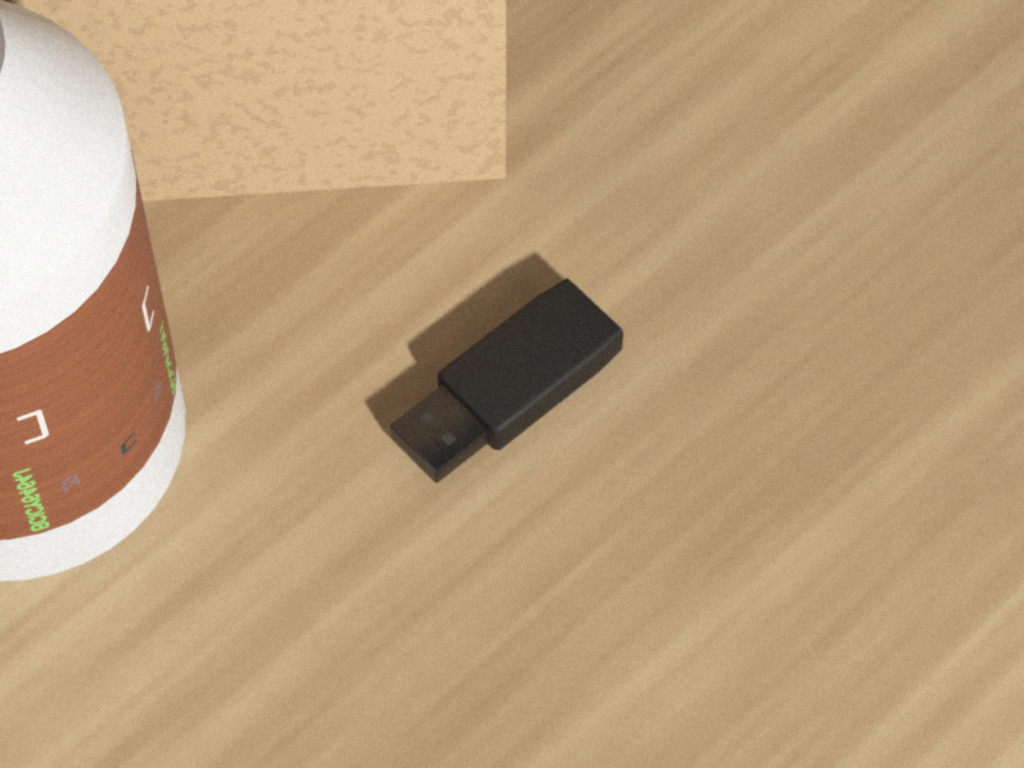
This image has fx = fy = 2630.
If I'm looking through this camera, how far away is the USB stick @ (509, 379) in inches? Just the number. 17.4
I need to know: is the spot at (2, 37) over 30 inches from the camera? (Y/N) N
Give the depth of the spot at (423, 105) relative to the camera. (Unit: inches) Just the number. 17.7
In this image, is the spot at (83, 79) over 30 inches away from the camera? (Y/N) N
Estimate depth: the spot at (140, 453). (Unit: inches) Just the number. 16.6
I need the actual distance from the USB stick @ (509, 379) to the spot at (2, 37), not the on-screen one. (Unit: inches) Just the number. 4.8
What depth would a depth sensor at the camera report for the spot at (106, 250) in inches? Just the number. 14.8
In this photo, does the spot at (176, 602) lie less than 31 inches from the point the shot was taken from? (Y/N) Y
